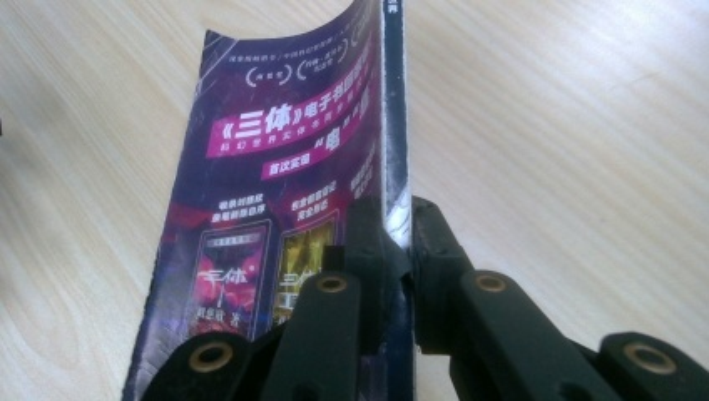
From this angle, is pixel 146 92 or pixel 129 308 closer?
pixel 129 308

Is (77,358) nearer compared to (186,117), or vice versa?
(77,358)

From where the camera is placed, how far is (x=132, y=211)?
0.21m

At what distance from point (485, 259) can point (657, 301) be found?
0.286 feet

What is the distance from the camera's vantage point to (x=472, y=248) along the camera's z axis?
19.5 cm

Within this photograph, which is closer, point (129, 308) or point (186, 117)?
point (129, 308)

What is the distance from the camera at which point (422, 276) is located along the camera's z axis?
76 millimetres

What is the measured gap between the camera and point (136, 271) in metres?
0.20

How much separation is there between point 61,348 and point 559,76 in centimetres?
32.5

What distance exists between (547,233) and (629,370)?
0.16m

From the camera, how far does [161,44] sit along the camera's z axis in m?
0.25

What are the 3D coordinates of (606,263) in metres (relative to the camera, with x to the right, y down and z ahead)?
(0.133, 0.033, 0.190)

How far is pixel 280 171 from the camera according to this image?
20.8cm

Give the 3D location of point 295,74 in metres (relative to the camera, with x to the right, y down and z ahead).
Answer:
(-0.037, -0.080, 0.230)

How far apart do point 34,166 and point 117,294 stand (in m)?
0.10

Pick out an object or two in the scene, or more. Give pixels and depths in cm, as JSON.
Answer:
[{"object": "magazine", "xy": [276, 167], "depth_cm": 20.9}]

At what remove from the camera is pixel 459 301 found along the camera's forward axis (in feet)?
0.23

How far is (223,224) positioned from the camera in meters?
0.20
